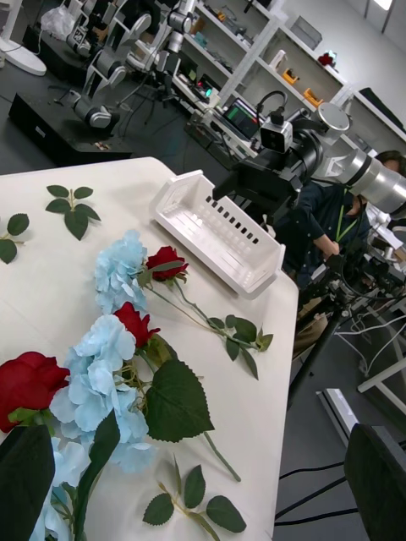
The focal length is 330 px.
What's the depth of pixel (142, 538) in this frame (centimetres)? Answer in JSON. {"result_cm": 36.2}
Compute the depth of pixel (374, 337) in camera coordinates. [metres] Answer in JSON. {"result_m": 3.441}
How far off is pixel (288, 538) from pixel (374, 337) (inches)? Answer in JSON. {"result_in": 100.4}
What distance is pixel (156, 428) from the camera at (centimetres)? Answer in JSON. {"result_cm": 39.3}
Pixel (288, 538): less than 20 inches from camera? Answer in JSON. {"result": false}
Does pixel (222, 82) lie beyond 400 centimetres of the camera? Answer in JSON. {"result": true}
